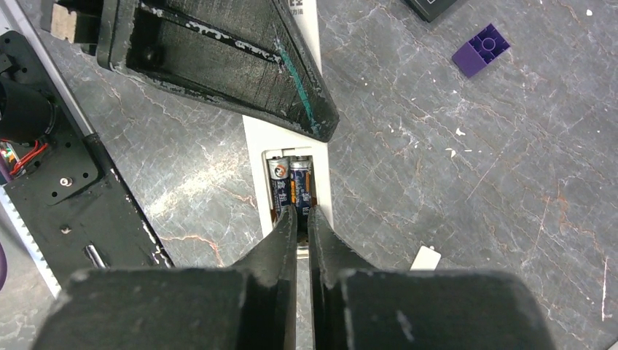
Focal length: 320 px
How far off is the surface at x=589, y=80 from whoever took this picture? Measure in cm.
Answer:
35.2
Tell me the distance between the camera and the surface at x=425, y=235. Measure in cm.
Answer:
34.7
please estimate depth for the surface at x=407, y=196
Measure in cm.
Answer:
34.9
